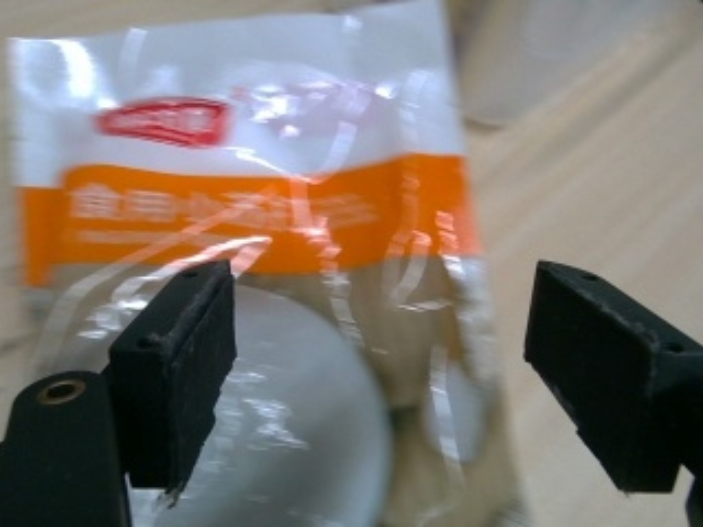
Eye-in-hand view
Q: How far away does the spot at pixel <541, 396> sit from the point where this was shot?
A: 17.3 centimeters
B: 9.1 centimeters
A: A
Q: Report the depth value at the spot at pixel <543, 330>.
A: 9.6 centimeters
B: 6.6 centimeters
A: A
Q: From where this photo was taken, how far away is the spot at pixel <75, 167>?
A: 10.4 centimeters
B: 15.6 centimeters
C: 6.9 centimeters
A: B
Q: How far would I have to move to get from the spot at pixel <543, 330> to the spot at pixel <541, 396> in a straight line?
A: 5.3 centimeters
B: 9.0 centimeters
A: B
